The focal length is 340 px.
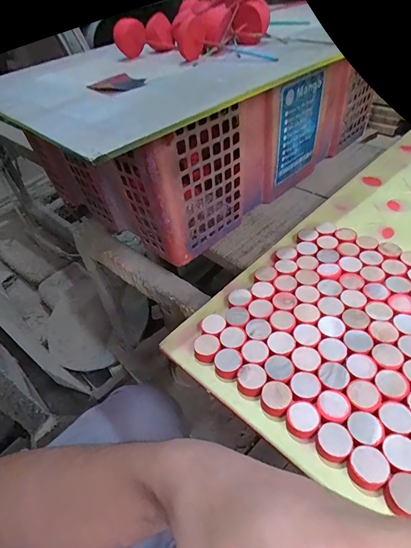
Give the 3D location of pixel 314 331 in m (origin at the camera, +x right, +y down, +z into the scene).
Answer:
(0.090, 0.047, 0.281)

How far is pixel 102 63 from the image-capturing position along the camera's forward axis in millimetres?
489

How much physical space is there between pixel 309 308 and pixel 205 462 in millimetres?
182

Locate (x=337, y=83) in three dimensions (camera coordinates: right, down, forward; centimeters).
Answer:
(17.2, -24.8, 44.2)

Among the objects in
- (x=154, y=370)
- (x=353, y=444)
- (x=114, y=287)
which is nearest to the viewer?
(x=353, y=444)

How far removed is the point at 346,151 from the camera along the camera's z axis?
0.546 m

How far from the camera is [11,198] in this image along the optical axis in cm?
161.6

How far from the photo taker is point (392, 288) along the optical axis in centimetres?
30.6

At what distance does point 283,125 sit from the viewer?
39.3cm

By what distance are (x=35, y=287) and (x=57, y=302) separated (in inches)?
8.00

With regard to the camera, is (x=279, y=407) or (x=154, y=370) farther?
(x=154, y=370)

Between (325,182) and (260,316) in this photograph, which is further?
(325,182)

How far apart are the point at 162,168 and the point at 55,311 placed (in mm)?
934

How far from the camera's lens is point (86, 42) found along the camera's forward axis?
1.893 feet

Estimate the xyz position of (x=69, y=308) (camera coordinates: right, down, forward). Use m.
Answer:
(-0.434, 0.109, 1.082)

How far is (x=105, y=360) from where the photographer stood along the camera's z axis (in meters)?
0.924

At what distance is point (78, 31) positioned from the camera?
1.901ft

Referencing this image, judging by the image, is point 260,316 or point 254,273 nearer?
point 260,316

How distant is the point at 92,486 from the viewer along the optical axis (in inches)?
7.88

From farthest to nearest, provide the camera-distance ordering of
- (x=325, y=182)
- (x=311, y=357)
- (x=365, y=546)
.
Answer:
(x=325, y=182), (x=311, y=357), (x=365, y=546)

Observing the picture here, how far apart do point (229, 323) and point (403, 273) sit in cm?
17.1

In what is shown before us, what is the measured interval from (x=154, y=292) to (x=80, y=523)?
0.242m

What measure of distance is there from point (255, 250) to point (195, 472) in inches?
10.97
